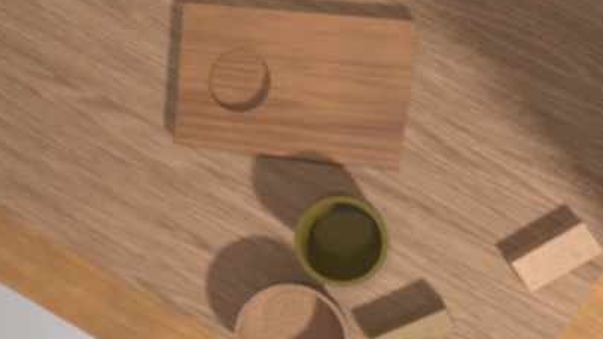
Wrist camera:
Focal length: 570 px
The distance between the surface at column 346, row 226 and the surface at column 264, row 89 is 12cm.
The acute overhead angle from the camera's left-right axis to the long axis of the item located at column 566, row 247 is 35°.
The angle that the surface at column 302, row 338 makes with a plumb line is 90°.
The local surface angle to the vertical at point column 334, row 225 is 90°.
